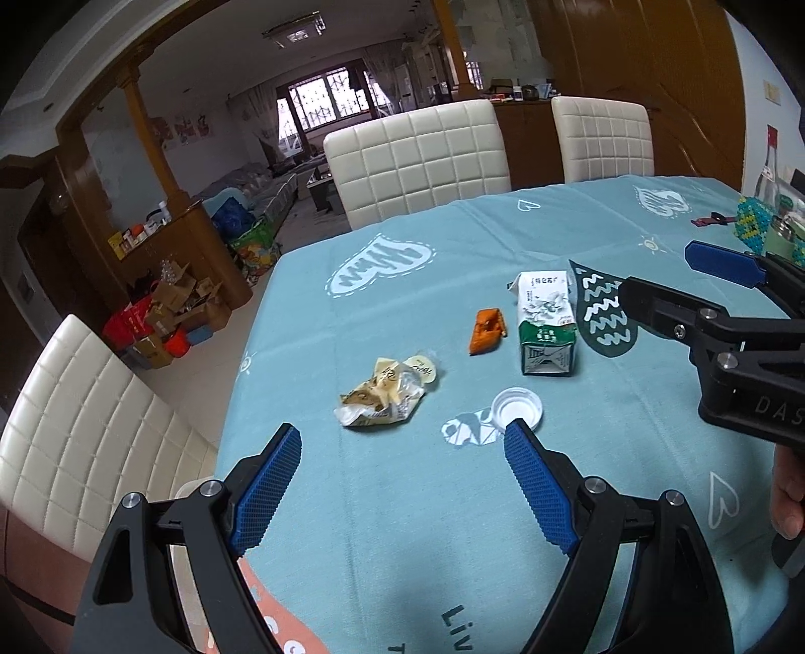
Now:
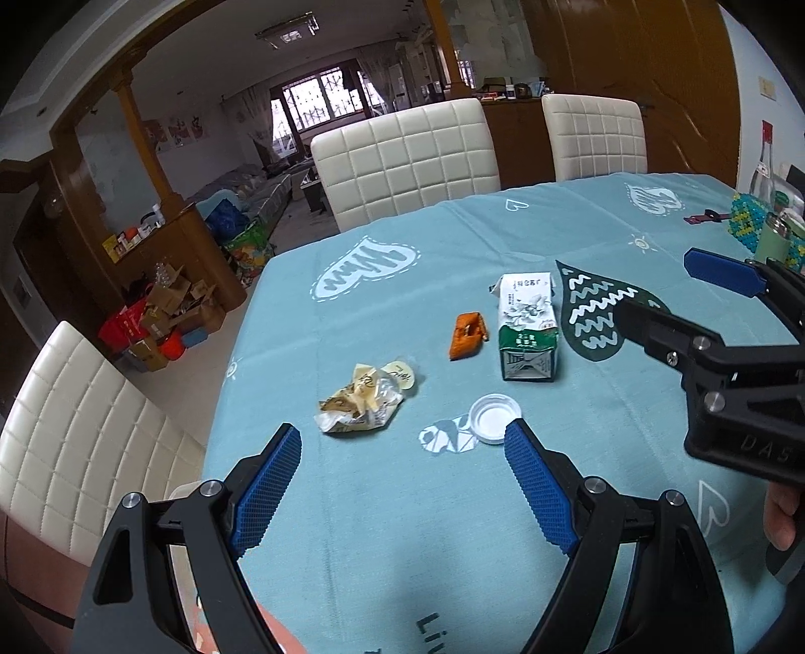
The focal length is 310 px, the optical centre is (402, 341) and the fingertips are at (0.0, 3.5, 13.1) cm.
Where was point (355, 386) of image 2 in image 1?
[378, 379]
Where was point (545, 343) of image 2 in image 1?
[564, 338]
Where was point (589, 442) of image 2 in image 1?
[607, 435]
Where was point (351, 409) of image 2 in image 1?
[373, 402]
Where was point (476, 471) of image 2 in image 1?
[498, 463]
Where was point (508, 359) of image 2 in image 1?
[529, 354]
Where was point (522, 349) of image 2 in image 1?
[543, 344]
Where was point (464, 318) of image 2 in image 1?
[484, 314]
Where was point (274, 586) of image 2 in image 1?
[294, 582]
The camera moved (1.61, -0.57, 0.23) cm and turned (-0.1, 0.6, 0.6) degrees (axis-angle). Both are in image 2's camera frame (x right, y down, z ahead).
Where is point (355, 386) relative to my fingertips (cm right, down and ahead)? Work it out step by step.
Same point in image 1: (378, 379)
Lens distortion: small
Without the rotation = (378, 379) rotated by (0.1, -0.6, -0.6) degrees = (375, 379)
Shift in x = 375 − 355 = 20 px
Pixels from centre = 375 − 402 = -27 px
Depth = (focal length × move right − pixels from centre × move ahead) ÷ shift = (310 × 1.61 − (-27) × 0.23) ÷ 20 = (499.1 − (-6.21)) ÷ 20 = 505.31 ÷ 20 = 25.3 cm
Right of the camera = (x − centre x) × depth ÷ focal length = (355 − 402) × 25.3 ÷ 310 = -3.8 cm
Down from the camera = (y − centre y) × depth ÷ focal length = (386 − 341) × 25.3 ÷ 310 = 3.7 cm
Offset = (right, down, depth) − fingertips = (-3.8, 3.7, 25.3) − (0.0, 3.5, 13.1) = (-3.8, 0.2, 12.2) cm
If I closed now, would that point be between the fingertips? no
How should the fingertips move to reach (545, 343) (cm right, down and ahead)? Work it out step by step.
Same point in image 1: (564, 338)
Lens distortion: too large to triangulate
Depth ≈ 22.3 cm
Right of the camera ≈ 11.1 cm
Down from the camera ≈ 0.1 cm
Offset = (right, down, depth) − fingertips = (11.1, 0.1, 22.3) − (0.0, 3.5, 13.1) = (11.1, -3.4, 9.2) cm
If I closed now, would that point be between the fingertips? no
